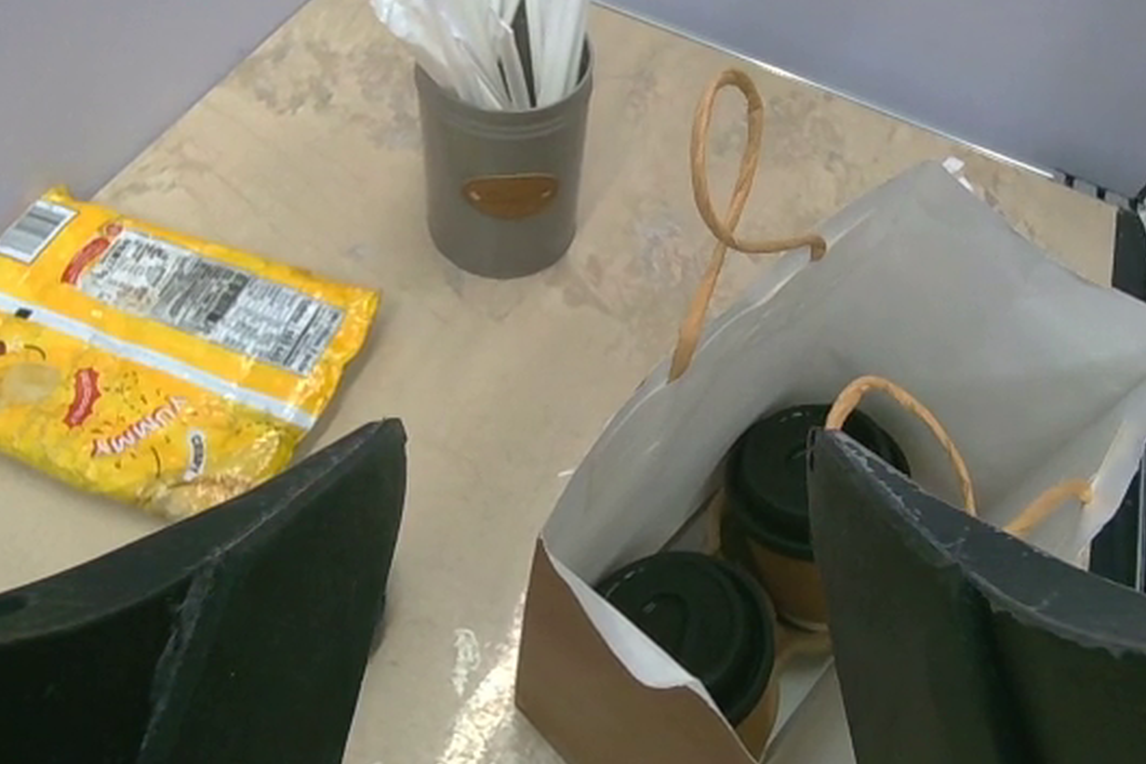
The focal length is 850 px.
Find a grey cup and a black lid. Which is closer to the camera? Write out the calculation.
Grey cup: pixel (502, 169), depth ≈ 49.6 cm
Black lid: pixel (690, 602), depth ≈ 36.0 cm
Comparison: 36.0 < 49.6
Closer: black lid
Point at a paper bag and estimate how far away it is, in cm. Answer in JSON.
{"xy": [1047, 371], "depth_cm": 32.7}
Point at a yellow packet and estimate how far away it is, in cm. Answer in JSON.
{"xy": [156, 366], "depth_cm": 48.1}
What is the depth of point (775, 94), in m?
0.74
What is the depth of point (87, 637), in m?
0.06
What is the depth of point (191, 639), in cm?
7.8
